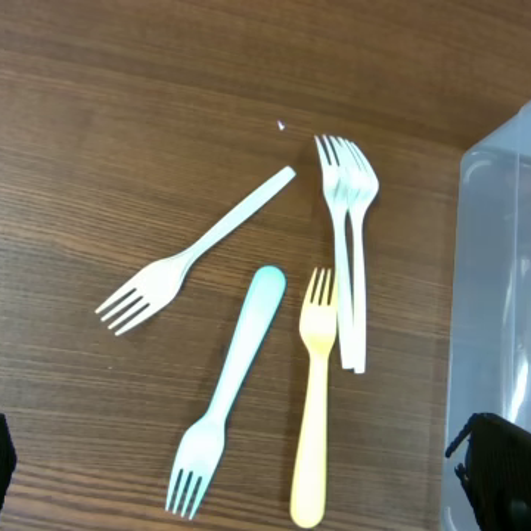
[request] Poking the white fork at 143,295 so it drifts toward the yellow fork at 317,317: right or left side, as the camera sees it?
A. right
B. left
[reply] B.
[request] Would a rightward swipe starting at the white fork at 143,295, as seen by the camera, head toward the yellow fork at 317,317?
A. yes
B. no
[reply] A.
